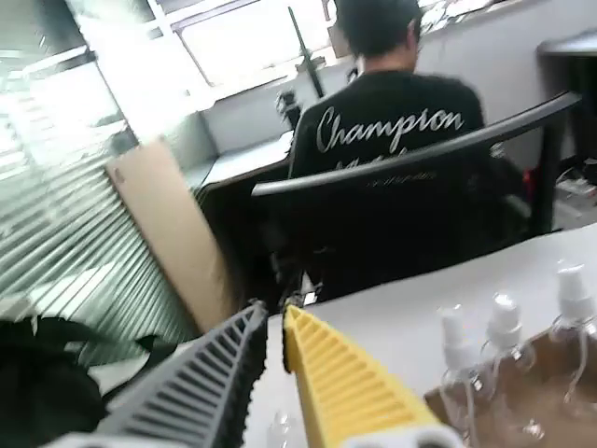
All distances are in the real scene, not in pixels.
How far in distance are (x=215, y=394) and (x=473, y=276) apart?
55.4cm

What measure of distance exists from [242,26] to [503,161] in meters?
2.028

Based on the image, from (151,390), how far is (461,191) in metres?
0.627

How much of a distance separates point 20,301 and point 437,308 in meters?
0.672

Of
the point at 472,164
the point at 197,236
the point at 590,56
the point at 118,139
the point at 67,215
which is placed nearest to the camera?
the point at 472,164

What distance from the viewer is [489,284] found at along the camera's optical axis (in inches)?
21.72

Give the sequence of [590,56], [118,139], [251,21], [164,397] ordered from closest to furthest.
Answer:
[164,397] < [118,139] < [590,56] < [251,21]

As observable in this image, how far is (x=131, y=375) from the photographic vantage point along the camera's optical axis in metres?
0.637

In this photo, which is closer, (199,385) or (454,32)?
(199,385)

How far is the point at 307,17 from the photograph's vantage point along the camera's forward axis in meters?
2.139

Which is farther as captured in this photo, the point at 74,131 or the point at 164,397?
the point at 74,131

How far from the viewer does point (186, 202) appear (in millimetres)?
1497

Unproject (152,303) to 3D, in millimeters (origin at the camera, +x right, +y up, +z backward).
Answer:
(-379, -203, -1086)

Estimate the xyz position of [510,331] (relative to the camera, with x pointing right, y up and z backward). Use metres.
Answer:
(0.150, -0.076, -0.300)

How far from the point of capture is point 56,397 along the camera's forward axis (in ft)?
1.722

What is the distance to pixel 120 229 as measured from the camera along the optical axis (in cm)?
105.5

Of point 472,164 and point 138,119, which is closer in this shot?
point 472,164

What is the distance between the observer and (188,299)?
4.184ft

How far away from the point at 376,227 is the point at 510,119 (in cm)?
24.3

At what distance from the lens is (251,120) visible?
95.56 inches

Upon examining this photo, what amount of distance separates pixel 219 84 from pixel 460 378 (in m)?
2.354

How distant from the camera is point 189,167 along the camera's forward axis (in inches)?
67.51

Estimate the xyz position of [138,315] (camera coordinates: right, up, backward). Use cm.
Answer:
(-38.8, -21.8, -101.4)
